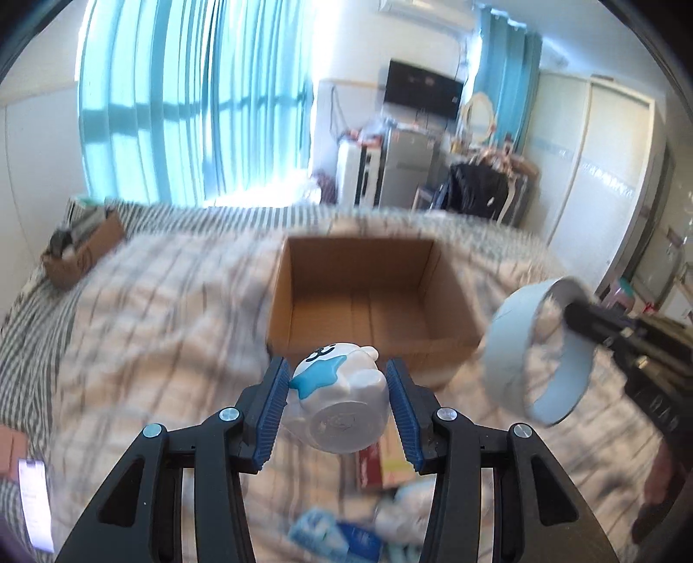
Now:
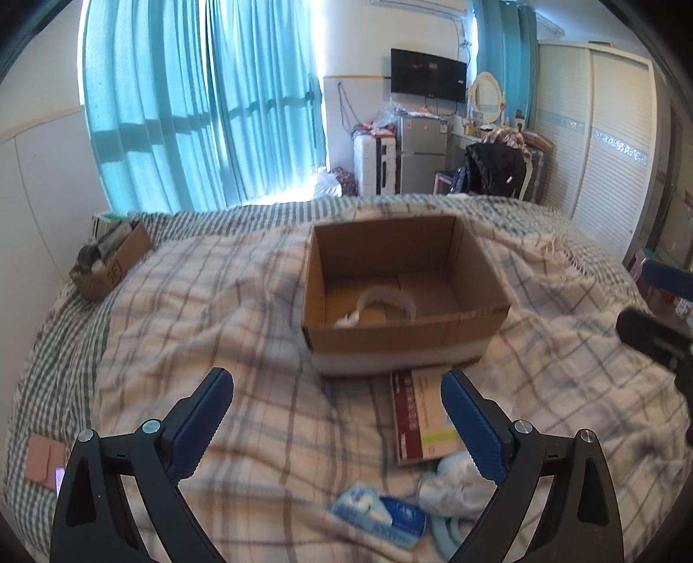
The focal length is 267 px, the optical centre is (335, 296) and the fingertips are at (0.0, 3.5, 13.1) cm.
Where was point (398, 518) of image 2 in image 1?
[354, 544]
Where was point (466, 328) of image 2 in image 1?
[434, 355]
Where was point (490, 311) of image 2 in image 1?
[460, 343]
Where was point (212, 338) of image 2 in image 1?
[174, 344]
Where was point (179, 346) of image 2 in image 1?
[141, 349]
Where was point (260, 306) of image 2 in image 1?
[225, 314]
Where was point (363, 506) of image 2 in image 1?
[320, 532]
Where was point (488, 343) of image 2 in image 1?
[455, 372]
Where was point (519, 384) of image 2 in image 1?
[484, 414]
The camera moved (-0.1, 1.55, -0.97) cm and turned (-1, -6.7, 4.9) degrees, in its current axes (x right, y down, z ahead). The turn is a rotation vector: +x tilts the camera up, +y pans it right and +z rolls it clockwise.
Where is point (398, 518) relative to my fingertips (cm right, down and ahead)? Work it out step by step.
Same point in image 1: (354, 544)
Lens distortion: too large to triangulate
Depth by eye ≈ 15.3 cm
Right of the camera ≈ 5.0 cm
Down from the camera ≈ 17.6 cm
From the fingertips = (right, down, depth) - fingertips = (5.0, 17.6, 15.3) - (0.0, 3.5, 13.1) = (5.0, 14.1, 2.2) cm
Would the fingertips close on that exact spot? no
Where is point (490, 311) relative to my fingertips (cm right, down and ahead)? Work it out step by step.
Same point in image 1: (460, 343)
Lens distortion: too large to triangulate
Depth by eye ≈ 23.0 cm
Right of the camera ≈ 15.2 cm
Down from the camera ≈ 1.4 cm
From the fingertips = (right, down, depth) - fingertips = (15.2, 1.4, 23.0) - (0.0, 3.5, 13.1) = (15.2, -2.1, 9.9) cm
Would the fingertips close on that exact spot? no
